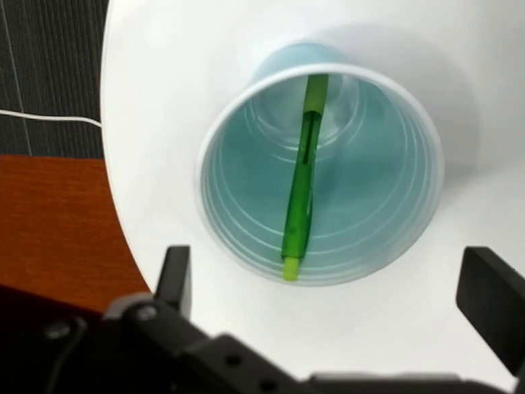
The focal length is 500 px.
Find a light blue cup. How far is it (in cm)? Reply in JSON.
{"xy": [378, 181], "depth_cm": 24.0}
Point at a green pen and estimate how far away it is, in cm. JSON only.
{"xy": [299, 211], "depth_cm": 22.5}
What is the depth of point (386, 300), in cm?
35.9
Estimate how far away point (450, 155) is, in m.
0.30
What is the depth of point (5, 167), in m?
1.10
